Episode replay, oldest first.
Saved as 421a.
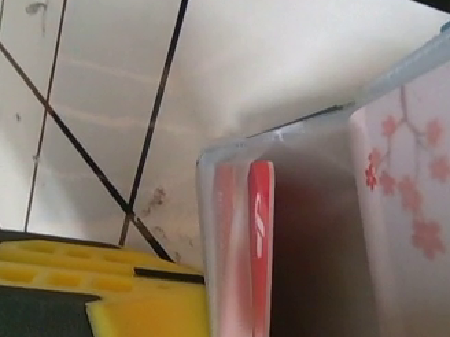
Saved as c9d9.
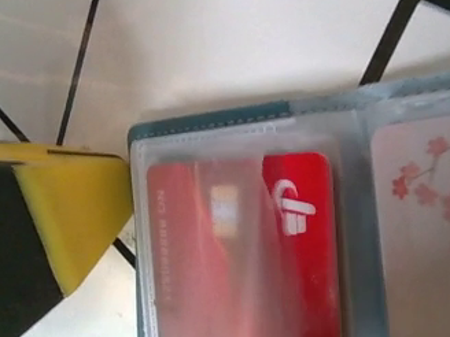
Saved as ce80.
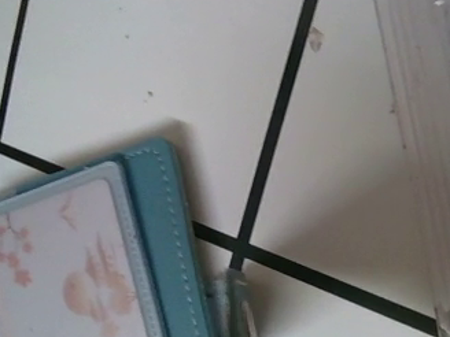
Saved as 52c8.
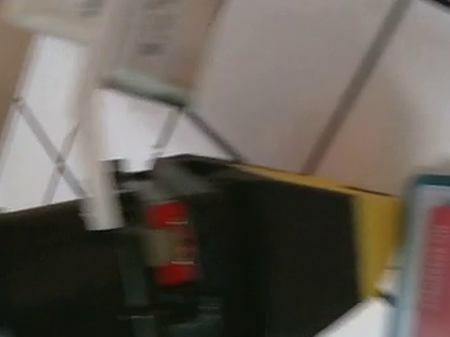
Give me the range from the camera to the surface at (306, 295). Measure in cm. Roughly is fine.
roughly 16 cm
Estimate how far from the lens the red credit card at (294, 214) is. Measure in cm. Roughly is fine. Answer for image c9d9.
roughly 11 cm
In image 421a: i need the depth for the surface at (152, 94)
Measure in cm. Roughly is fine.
roughly 19 cm
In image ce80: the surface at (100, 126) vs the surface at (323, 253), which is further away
the surface at (100, 126)
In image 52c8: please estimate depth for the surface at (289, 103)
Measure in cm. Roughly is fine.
roughly 24 cm
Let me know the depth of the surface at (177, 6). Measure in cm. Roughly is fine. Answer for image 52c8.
roughly 14 cm
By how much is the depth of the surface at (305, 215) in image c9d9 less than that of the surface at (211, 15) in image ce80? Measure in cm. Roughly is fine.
4 cm
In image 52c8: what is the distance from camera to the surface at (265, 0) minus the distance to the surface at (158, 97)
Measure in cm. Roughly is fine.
roughly 12 cm
